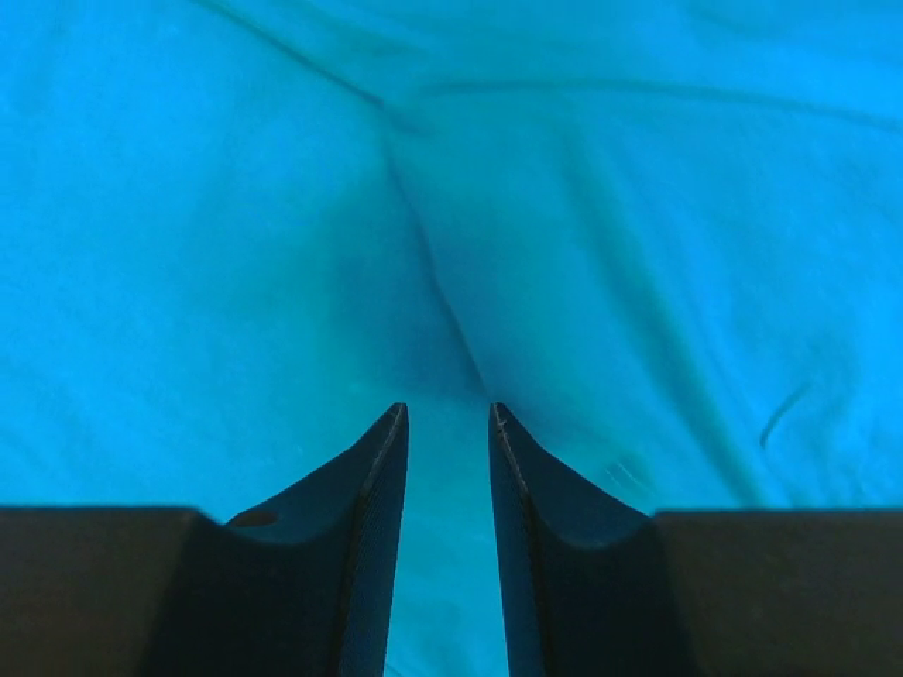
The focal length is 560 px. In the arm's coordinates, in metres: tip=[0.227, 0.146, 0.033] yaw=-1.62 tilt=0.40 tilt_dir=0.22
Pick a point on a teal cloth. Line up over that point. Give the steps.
Teal cloth: at (613, 219)
Going straight down, the gripper lands at: (455, 378)
Offset right in the image ≈ 0.040 m
Offset up in the image ≈ 0.050 m
Image right, in the arm's axes = (cos(yaw), sin(yaw)) = (cos(-1.62), sin(-1.62)) = (-0.049, -0.999)
Image up, in the arm's axes = (-sin(yaw), cos(yaw)) = (0.999, -0.049)
Move = offset right × image right + offset up × image up = 0.040 × (-0.049, -0.999) + 0.050 × (0.999, -0.049) = (0.048, -0.042) m
New position = tip + move = (0.227, 0.146) + (0.048, -0.042) = (0.275, 0.104) m
Distance to move = √(0.048² + (-0.042)²) = 0.064 m
Lined up to begin with (within 0.02 m)? 0.064 ≥ 0.02, so no
